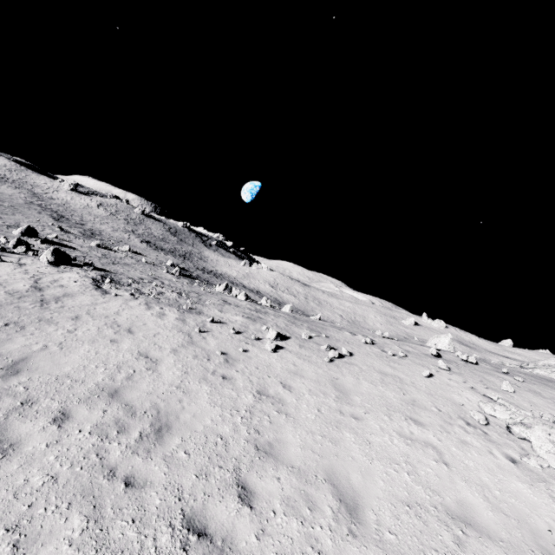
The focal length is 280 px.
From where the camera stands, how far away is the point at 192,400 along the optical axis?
748cm

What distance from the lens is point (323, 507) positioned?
5262 mm

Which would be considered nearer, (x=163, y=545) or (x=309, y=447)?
(x=163, y=545)

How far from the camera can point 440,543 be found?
5.09 meters

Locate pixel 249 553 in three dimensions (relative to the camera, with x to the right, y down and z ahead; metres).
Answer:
(-0.43, 4.21, 4.23)

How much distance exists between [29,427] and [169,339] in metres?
5.50

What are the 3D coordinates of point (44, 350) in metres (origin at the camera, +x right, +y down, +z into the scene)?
(-6.75, 2.12, 8.04)

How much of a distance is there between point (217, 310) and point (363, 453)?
479 inches

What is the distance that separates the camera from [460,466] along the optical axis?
707 centimetres

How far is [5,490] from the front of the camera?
427 centimetres

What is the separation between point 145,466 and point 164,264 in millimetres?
45422

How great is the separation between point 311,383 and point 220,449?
14.6ft

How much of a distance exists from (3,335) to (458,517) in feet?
41.1

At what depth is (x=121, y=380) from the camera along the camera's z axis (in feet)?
24.9

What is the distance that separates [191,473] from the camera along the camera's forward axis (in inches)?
209

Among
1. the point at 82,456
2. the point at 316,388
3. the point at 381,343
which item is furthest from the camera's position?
the point at 381,343

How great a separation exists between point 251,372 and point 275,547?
5.44 meters

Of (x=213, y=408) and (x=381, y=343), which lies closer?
(x=213, y=408)

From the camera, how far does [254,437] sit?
6.64 m

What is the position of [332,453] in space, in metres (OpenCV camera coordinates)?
(1.32, 4.24, 6.66)

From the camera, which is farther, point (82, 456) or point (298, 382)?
point (298, 382)

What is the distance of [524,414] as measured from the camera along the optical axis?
9.45 meters

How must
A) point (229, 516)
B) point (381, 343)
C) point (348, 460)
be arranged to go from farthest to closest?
point (381, 343) > point (348, 460) > point (229, 516)
